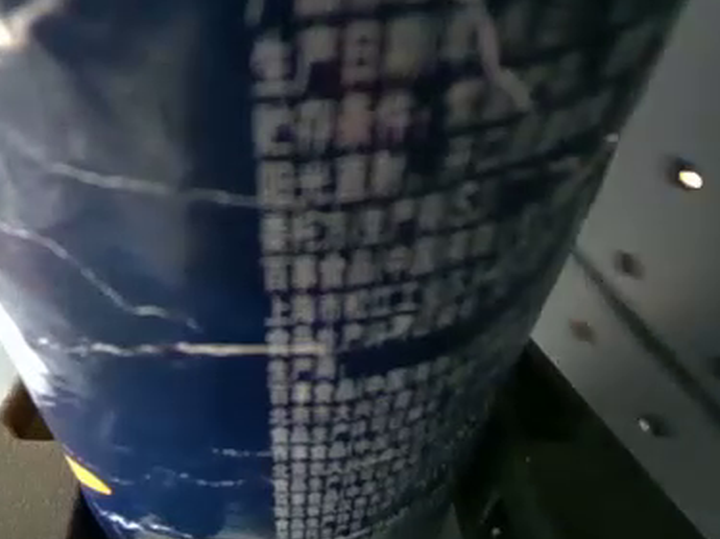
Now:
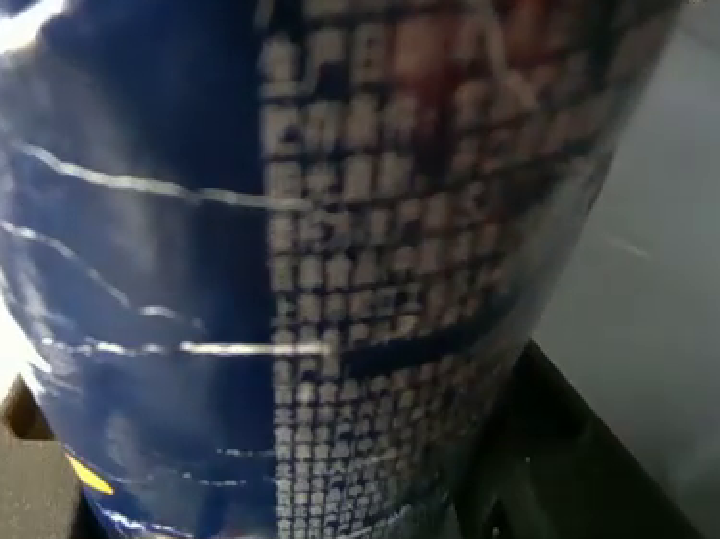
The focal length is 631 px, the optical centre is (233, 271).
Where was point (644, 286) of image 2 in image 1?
hidden
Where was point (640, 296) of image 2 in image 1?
hidden
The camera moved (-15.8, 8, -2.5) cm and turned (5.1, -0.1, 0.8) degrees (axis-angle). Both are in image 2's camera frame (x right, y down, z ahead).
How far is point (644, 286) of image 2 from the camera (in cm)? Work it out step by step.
Match in image 1: hidden, so can't triangulate
Depth ≈ 21.6 cm
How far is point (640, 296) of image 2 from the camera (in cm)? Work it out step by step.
Match in image 1: hidden, so can't triangulate
Depth ≈ 21.4 cm
